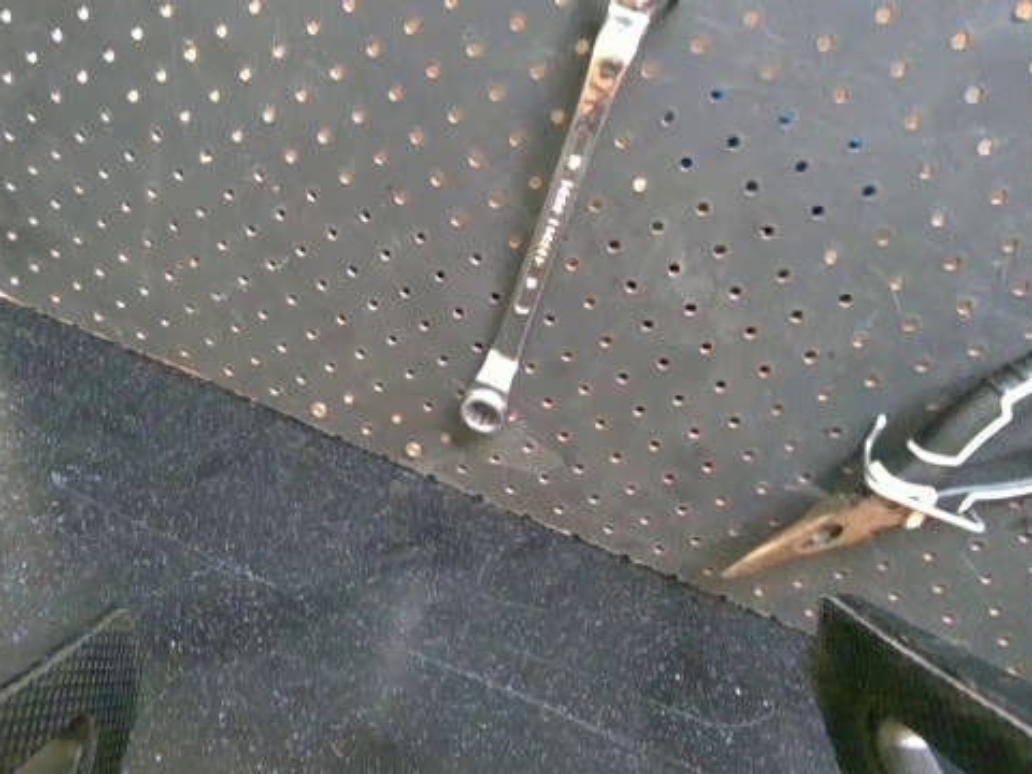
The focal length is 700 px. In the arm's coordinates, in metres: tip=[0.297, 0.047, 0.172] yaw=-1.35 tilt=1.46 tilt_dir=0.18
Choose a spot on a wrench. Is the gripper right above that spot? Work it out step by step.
Wrench: pixel (549, 220)
Going straight down, the gripper lands: below the image
Offset right in the image ≈ 0.025 m
Offset up in the image ≈ 0.198 m
Image right, in the arm's axes = (cos(yaw), sin(yaw)) = (cos(-1.35), sin(-1.35)) = (0.219, -0.976)
Image up, in the arm's axes = (-sin(yaw), cos(yaw)) = (0.976, 0.219)
Move = offset right * image right + offset up * image up = 0.025 * (0.219, -0.976) + 0.198 * (0.976, 0.219) = (0.199, 0.019) m
Goal = tip + move = (0.297, 0.047) + (0.199, 0.019) = (0.496, 0.066) m
Distance to move = sqrt(0.199^2 + 0.019^2) = 0.200 m
Lined up (within 0.02 m)? 0.200 >= 0.02, so no
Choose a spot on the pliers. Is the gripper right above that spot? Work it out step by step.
Pliers: pixel (955, 426)
Going straight down, the gripper lands: below the image
Offset right in the image ≈ 0.181 m
Offset up in the image ≈ 0.148 m
Image right, in the arm's axes = (cos(yaw), sin(yaw)) = (cos(-1.35), sin(-1.35)) = (0.219, -0.976)
Image up, in the arm's axes = (-sin(yaw), cos(yaw)) = (0.976, 0.219)
Move = offset right * image right + offset up * image up = 0.181 * (0.219, -0.976) + 0.148 * (0.976, 0.219) = (0.184, -0.144) m
Goal = tip + move = (0.297, 0.047) + (0.184, -0.144) = (0.481, -0.097) m
Distance to move = sqrt(0.184^2 + (-0.144)^2) = 0.234 m
Lined up (within 0.02 m)? 0.234 >= 0.02, so no
